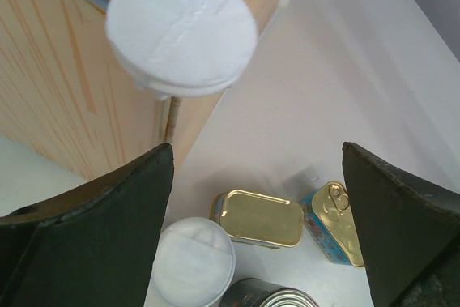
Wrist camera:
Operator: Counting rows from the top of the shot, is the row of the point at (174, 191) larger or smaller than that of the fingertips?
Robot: larger
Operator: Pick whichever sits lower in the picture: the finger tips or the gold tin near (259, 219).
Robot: the gold tin near (259, 219)
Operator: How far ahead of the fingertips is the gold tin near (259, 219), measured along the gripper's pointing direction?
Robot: 4.9 cm
